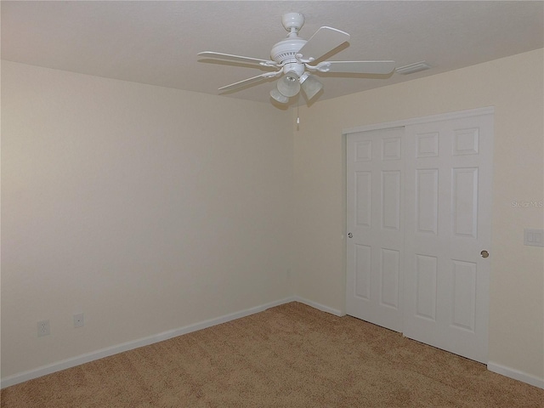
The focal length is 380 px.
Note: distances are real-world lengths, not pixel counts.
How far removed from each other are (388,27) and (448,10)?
333mm

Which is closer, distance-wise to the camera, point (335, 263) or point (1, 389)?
point (1, 389)

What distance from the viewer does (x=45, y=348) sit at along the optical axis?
311 cm

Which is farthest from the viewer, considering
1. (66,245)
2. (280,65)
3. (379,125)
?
(379,125)

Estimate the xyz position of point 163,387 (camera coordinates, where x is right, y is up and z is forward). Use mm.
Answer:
(-827, -1398, 2900)

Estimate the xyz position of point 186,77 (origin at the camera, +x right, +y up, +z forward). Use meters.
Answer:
(-0.75, 1.10, 3.32)

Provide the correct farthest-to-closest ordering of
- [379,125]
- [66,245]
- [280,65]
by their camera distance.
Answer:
1. [379,125]
2. [66,245]
3. [280,65]

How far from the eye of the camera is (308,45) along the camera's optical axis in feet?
5.77

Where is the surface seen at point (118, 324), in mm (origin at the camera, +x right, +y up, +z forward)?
(-1406, -1102, 3482)

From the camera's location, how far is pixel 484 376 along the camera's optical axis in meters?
2.97

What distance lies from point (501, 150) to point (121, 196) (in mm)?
3201

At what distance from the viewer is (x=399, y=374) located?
3037 mm

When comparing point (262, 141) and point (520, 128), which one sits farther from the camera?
point (262, 141)

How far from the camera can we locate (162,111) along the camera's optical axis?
3648 millimetres

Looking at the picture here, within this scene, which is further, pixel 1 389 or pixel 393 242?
pixel 393 242

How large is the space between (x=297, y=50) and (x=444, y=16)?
0.88m

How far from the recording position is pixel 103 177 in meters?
3.34

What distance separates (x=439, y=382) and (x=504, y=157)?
1802mm

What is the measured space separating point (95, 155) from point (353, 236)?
2.74m

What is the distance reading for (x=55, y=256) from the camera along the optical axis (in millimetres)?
3125

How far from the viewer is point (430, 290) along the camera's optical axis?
351 centimetres

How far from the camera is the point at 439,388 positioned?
282 cm

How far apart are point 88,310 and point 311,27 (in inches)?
114
